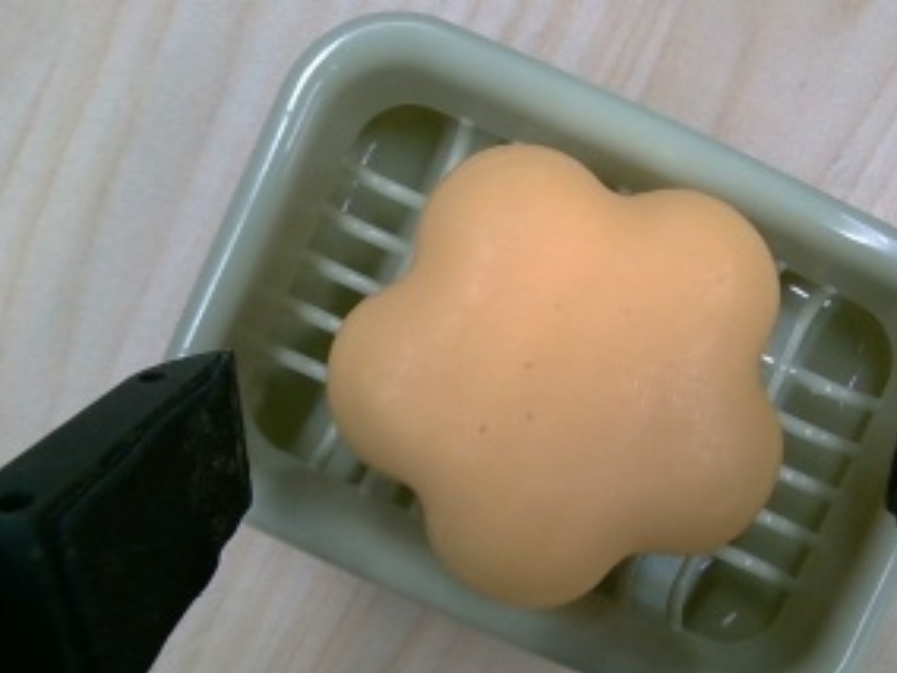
What's the depth of the flower-shaped soap in this frame? (Unit: cm) Format: JSON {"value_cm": 9.3}
Ignore everything else; how wide is the flower-shaped soap? (Unit: cm) Format: JSON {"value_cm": 6.0}
